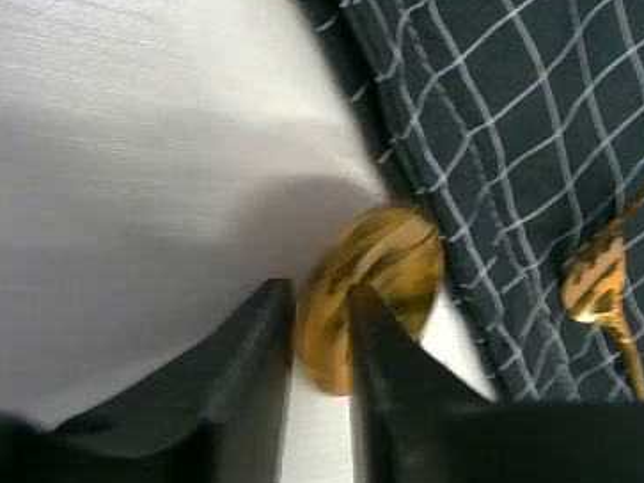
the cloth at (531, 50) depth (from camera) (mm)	154
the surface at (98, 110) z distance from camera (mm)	118
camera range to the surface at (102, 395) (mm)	139
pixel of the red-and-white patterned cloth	Not in view.
